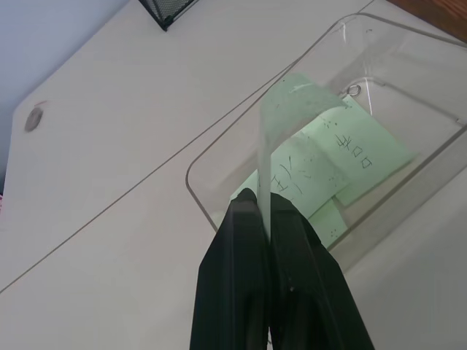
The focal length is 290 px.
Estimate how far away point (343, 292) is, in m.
0.060
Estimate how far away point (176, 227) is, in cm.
21.8
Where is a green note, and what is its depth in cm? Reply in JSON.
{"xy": [326, 222], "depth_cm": 16.6}
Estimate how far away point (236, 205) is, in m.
0.079
